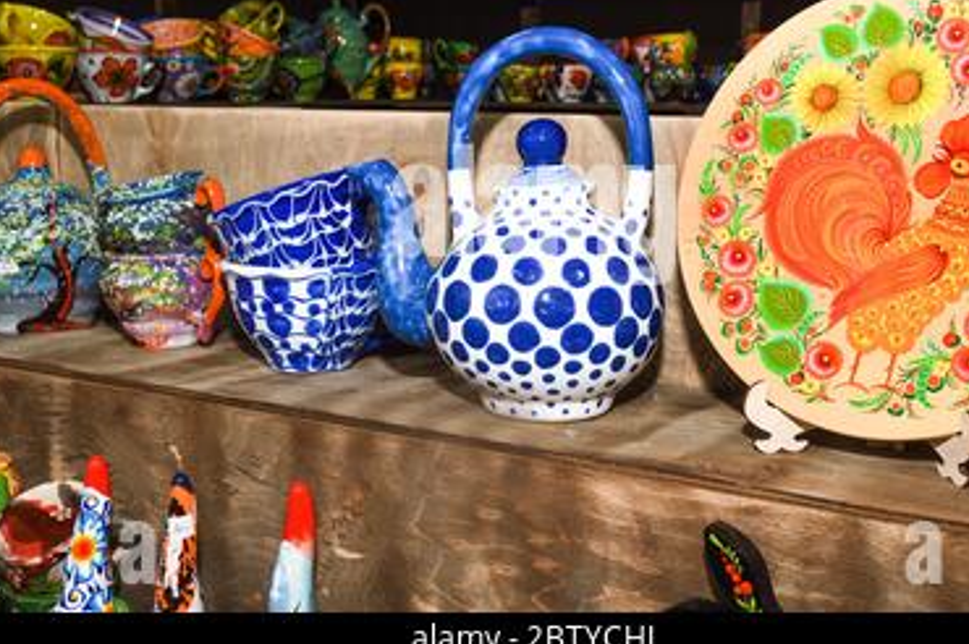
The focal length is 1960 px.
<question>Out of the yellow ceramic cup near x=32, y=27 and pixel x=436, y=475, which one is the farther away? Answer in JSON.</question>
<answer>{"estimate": "yellow ceramic cup near x=32, y=27"}</answer>
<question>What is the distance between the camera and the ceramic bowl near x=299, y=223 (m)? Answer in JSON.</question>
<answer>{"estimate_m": 1.36}</answer>
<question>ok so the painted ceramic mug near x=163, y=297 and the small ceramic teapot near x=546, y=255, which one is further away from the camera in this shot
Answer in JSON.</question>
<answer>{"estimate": "painted ceramic mug"}</answer>
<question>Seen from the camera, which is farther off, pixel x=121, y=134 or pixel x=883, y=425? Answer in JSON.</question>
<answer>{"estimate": "pixel x=121, y=134"}</answer>
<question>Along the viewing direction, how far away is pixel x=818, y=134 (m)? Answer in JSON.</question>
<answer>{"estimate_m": 1.26}</answer>
